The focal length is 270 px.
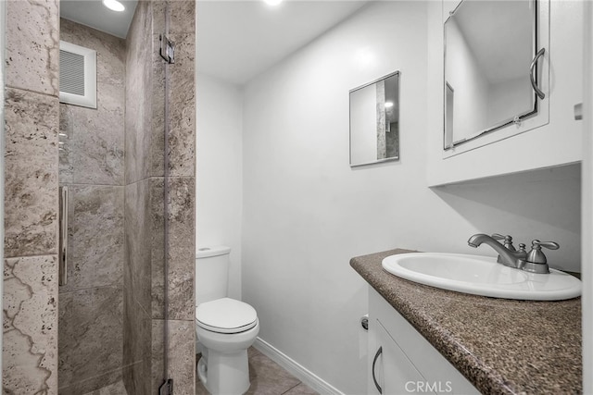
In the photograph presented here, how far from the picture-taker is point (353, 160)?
1677 mm

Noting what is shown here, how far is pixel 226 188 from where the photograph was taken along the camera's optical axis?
254 cm

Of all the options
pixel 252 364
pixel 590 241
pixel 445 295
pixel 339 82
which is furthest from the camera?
pixel 252 364

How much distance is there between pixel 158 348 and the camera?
1048mm

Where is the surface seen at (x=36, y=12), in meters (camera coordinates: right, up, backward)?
(-0.69, 0.49, -0.71)

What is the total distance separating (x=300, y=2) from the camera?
159cm

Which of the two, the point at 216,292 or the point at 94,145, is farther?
the point at 216,292

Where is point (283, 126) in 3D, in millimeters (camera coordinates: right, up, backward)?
(-103, 587, -2189)

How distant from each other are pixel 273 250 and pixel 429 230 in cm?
128

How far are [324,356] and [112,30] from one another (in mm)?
2034

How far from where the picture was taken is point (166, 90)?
3.51ft

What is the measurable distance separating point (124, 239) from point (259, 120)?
1758 mm

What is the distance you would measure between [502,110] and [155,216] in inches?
50.4

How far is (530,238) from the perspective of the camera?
103cm

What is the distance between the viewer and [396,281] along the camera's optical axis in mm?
814

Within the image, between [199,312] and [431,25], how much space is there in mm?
2156

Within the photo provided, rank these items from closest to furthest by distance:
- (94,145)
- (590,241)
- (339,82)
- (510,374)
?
(590,241), (510,374), (94,145), (339,82)

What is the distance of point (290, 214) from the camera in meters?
2.11

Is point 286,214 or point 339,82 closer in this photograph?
point 339,82

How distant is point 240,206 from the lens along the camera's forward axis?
2623 millimetres

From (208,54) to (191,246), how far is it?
1.71m

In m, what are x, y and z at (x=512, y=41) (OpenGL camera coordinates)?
(0.68, 0.49, -0.84)

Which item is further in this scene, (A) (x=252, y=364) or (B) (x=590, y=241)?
(A) (x=252, y=364)
